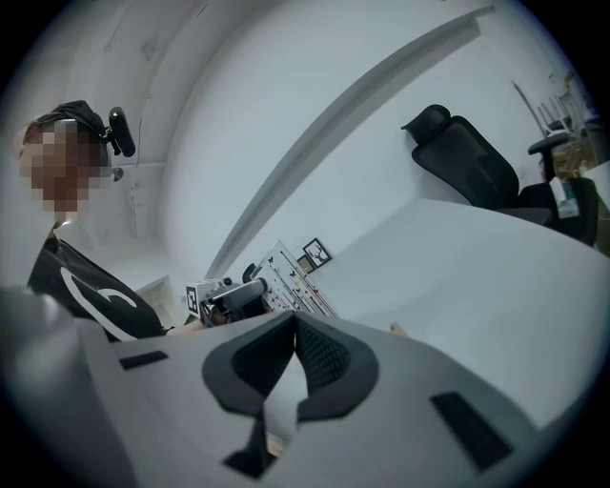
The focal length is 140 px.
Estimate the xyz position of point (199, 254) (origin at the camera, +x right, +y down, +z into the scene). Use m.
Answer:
(-1.190, 0.122, 1.449)

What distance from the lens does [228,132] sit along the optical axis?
83.5 cm

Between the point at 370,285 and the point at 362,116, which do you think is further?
the point at 370,285

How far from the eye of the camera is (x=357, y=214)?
85.7 centimetres

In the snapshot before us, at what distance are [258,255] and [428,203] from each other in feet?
4.375

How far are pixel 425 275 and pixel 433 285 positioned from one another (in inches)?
3.56

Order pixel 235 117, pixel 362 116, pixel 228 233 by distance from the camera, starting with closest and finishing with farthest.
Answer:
pixel 362 116 → pixel 235 117 → pixel 228 233

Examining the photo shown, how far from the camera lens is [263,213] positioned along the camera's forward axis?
111.0 cm

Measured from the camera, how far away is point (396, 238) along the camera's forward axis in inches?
31.26

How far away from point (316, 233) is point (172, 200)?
1.793m

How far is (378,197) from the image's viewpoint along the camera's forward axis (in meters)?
0.776

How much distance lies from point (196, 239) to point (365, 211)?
1658 millimetres

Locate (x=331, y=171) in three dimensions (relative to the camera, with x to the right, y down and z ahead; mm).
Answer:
(173, -447, 826)

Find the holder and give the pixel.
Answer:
(395, 330)

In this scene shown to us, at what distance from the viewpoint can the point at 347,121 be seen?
2.245 ft

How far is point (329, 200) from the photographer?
0.895m

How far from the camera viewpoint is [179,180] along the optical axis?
121.0cm

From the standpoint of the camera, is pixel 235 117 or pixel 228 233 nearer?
pixel 235 117
